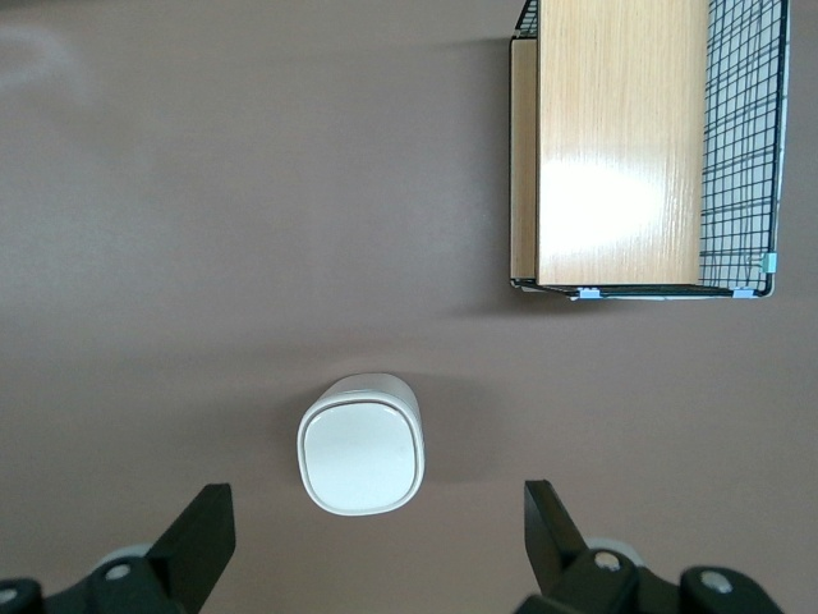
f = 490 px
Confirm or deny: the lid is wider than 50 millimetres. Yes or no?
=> yes
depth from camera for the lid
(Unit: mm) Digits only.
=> 518
